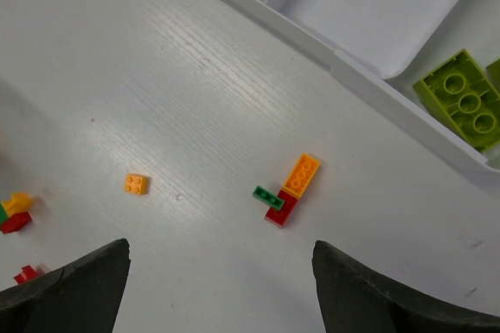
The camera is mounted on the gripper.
If the white tray at (366, 41) were knocked straight sideways toward the farther of the photo's left and right edges, which edge would it head for, right or left?
=> left
Which sideways direction, right or left, would not bring the gripper nearer to the small orange brick at (135, 182) as the camera sees it?
=> right
